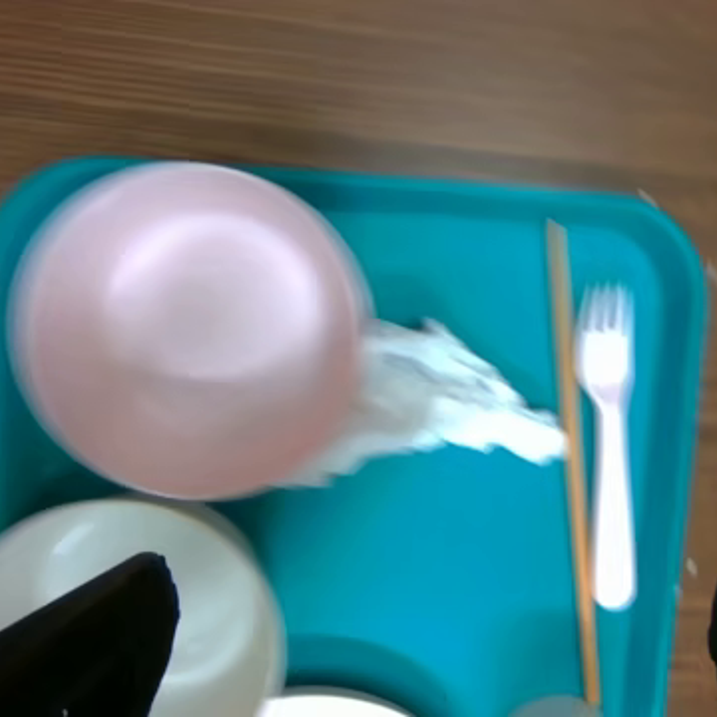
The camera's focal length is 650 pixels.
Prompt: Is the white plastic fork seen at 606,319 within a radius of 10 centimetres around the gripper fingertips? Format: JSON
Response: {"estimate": false}

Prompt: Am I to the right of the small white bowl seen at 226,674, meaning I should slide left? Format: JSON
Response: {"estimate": true}

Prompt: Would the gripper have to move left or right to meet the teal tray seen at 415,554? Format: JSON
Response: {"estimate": "left"}

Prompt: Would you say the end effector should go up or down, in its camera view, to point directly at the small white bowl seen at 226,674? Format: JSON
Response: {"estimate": "down"}

